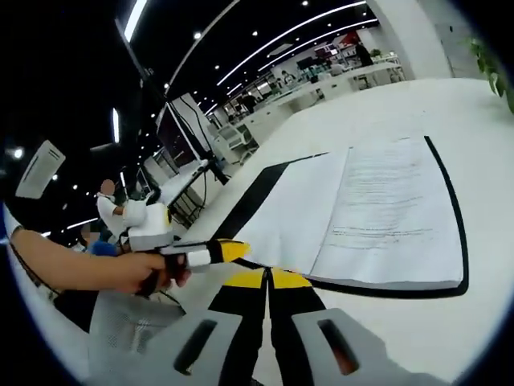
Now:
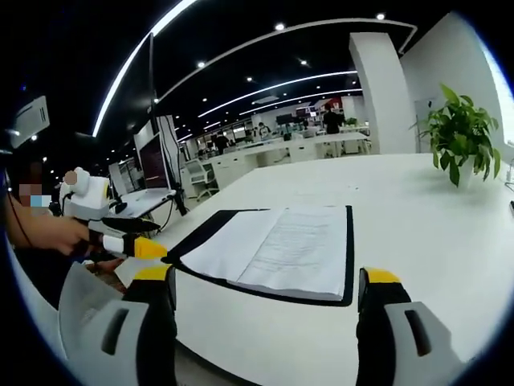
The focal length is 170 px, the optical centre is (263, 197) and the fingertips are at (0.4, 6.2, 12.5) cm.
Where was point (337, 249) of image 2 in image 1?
[442, 202]
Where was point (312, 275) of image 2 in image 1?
[422, 253]
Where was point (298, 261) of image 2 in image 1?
[395, 228]
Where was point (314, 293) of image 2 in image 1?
[428, 283]
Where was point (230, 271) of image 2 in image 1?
[298, 256]
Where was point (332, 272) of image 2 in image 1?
[447, 244]
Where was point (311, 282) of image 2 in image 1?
[424, 264]
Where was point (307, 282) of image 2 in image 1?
[419, 265]
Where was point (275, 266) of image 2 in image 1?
[365, 240]
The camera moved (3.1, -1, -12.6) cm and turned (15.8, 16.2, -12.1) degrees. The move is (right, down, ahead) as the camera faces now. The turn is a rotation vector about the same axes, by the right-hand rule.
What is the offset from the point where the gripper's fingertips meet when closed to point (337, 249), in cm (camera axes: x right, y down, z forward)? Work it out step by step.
Same point in image 1: (442, 202)
Lens distortion: too large to triangulate
Depth by eye ≈ 29.2 cm
Right of the camera ≈ 14.1 cm
Down from the camera ≈ 9.9 cm
From the fingertips = (right, down, depth) - fingertips = (14.1, 9.9, 29.2) - (0.4, 6.2, 12.5) = (13.7, 3.7, 16.7) cm
Is that point where the fingertips would close? no
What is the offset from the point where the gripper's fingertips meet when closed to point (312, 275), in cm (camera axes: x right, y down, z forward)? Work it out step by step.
Same point in image 1: (422, 253)
Lens distortion: too large to triangulate
Depth by eye ≈ 25.1 cm
Right of the camera ≈ 7.9 cm
Down from the camera ≈ 12.8 cm
From the fingertips = (right, down, depth) - fingertips = (7.9, 12.8, 25.1) - (0.4, 6.2, 12.5) = (7.5, 6.6, 12.6) cm
Is that point where the fingertips would close? no
